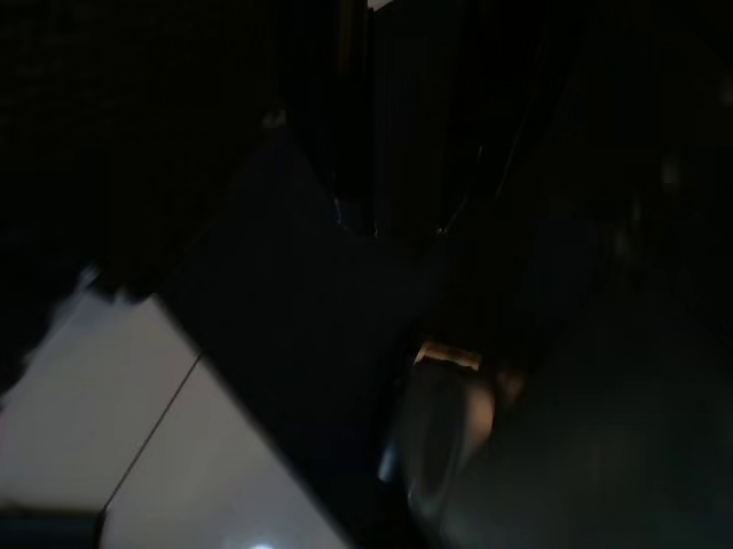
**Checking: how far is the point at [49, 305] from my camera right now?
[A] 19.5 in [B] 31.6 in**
[A]

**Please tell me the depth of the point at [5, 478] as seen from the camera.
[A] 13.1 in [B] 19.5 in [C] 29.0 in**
[B]

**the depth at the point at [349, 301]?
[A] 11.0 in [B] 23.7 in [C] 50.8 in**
[B]

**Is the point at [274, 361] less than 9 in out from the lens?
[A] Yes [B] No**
[B]

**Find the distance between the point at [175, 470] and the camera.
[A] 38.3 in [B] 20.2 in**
[B]

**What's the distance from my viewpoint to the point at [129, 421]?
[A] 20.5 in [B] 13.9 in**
[A]

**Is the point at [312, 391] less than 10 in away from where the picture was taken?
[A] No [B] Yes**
[A]

